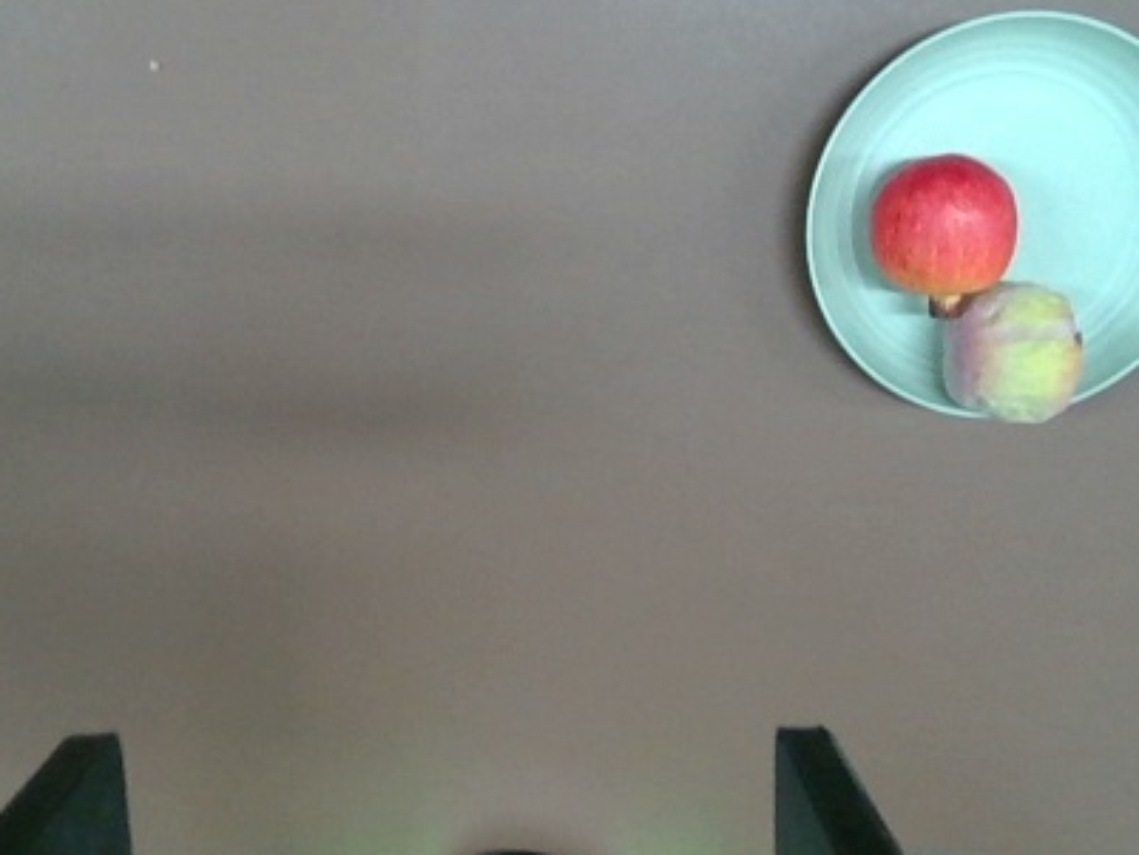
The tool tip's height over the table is 49.3 cm.
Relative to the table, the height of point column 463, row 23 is 0.0 cm.
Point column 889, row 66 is 1.7 cm above the table.
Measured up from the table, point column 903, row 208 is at 4.8 cm.
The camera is 63.4 cm above the table.
